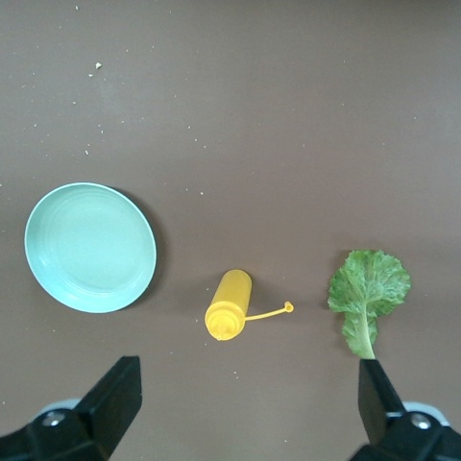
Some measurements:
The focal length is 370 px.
If we only count the gripper's forward direction, how far is the lettuce leaf from the fingertips? Measure in inches. Digits only. -> 15.1
Is the fingertip distance to the yellow squeeze bottle shorter than 20 inches? Answer yes or no. -> yes
Camera view: the lettuce leaf left or right of the gripper? -> right
